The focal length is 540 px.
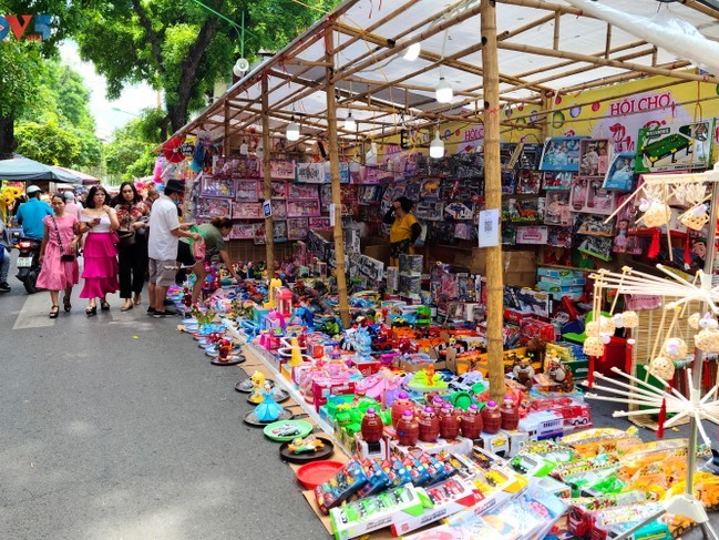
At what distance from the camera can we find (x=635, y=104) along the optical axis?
6.44 metres

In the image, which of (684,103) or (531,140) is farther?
(531,140)

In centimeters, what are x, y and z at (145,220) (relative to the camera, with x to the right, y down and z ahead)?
(-333, -78, 832)

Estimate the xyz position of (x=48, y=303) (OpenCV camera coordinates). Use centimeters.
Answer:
(-499, 53, 854)

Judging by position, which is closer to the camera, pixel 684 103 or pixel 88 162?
pixel 684 103

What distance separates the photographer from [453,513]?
110 inches

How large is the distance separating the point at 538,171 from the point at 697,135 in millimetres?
2032

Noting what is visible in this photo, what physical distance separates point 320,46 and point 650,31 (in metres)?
3.69

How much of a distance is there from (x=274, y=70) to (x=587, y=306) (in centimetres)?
493

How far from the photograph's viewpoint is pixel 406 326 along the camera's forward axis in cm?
647

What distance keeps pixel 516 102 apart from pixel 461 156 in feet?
4.40

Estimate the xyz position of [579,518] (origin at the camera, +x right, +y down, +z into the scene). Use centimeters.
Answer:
(112, 126, 275)

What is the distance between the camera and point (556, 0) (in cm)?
448

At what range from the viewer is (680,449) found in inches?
136

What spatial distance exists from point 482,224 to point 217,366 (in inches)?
128

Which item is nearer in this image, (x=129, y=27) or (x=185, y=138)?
(x=185, y=138)

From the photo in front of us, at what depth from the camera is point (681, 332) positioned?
14.7 feet

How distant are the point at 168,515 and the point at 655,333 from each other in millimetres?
3886

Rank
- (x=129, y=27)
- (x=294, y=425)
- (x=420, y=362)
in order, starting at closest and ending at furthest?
1. (x=294, y=425)
2. (x=420, y=362)
3. (x=129, y=27)

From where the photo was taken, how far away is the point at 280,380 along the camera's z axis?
5.07 m

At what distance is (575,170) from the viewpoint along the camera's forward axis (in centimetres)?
672

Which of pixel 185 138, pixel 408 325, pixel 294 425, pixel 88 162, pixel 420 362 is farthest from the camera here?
pixel 88 162

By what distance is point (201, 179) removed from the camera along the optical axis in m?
9.60
